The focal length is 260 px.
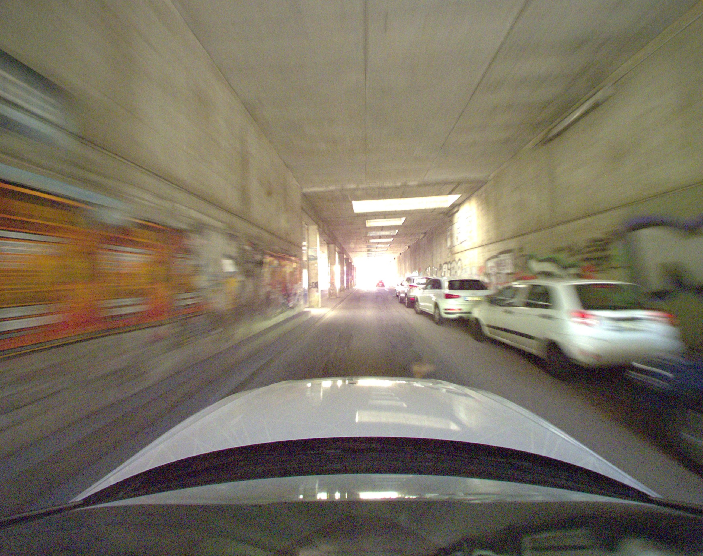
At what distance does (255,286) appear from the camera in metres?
5.74

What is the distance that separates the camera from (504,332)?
207 inches

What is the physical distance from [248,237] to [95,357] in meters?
3.43

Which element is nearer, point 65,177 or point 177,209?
point 65,177

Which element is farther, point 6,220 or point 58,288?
point 58,288

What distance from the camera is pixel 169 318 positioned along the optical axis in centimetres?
324

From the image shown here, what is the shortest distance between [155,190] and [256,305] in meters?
3.22

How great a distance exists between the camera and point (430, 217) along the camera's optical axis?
51.1 ft

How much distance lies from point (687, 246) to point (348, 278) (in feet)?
103

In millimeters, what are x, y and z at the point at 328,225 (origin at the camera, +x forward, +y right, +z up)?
(16296, -1766, 3115)

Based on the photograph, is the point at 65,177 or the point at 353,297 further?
the point at 353,297

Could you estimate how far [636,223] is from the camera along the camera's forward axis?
15.2 feet

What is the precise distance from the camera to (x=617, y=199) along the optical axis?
4974 millimetres

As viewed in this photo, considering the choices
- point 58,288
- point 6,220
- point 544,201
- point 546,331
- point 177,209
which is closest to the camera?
point 6,220

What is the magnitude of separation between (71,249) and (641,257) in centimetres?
768

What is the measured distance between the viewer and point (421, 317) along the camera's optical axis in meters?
10.2

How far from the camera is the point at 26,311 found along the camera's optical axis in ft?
6.11

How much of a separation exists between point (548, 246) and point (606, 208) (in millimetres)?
1761

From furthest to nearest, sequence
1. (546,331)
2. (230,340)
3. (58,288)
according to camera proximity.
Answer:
(230,340) → (546,331) → (58,288)

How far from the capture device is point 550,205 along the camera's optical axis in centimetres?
672

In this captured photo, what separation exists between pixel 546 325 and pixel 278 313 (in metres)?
5.98

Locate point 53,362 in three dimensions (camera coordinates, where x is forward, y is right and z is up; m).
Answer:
(2.00, -2.31, -0.65)

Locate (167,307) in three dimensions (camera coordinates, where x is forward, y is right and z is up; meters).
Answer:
(3.18, -2.28, -0.37)
